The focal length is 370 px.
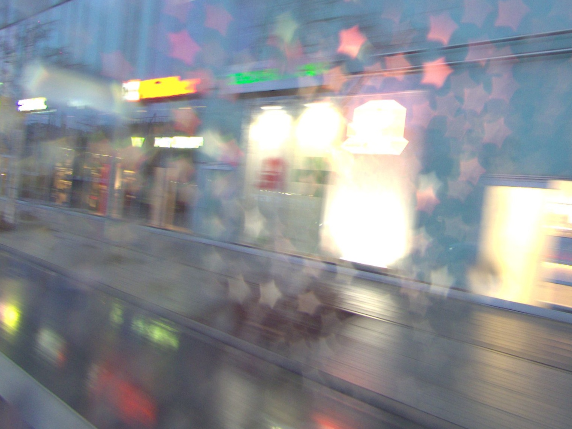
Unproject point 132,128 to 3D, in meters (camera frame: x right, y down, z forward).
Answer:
(-8.75, -4.72, 22.08)

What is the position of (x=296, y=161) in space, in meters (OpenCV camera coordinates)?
(0.15, -0.70, 5.03)

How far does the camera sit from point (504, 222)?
21.8 ft

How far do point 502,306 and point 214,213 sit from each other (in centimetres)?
800

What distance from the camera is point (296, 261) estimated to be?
30.8ft

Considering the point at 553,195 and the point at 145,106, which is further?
the point at 145,106

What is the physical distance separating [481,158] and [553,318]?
120 inches

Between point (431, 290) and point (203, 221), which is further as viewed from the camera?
point (203, 221)

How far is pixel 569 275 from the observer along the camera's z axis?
19.7ft

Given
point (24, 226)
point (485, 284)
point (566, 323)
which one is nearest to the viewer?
point (566, 323)

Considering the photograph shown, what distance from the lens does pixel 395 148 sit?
811cm

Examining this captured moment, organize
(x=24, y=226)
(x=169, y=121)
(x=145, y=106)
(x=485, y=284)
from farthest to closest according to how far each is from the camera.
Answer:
(x=145, y=106) > (x=169, y=121) > (x=24, y=226) > (x=485, y=284)

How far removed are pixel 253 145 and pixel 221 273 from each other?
3.00 meters

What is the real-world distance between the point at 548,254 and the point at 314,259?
4.93 metres

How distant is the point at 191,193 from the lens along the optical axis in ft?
39.0

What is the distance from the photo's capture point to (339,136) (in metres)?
8.88

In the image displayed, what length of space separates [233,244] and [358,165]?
4287 millimetres

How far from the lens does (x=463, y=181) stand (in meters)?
7.11

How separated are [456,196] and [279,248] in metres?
4.71

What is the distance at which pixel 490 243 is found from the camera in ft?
22.2

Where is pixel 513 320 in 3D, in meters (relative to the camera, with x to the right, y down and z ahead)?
(4.09, 1.84, 6.33)

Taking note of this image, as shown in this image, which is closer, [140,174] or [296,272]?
[296,272]

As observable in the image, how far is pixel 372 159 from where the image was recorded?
28.1 ft
